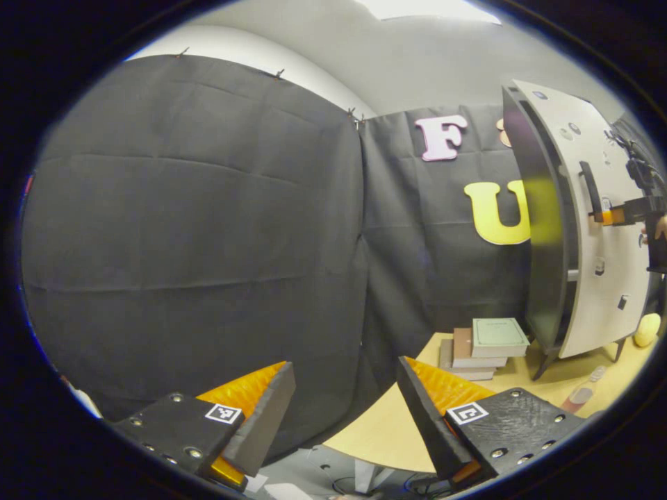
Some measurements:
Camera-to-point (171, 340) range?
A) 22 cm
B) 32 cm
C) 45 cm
C

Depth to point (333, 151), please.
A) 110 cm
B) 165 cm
A

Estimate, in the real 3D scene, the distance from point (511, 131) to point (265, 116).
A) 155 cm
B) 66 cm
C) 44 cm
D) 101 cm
D

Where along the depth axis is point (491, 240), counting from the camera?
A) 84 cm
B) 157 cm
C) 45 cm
A

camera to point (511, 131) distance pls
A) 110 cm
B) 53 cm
B

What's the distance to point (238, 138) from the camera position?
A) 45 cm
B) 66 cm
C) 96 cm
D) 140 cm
B

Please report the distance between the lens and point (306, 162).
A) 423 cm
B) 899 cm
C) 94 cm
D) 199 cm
C

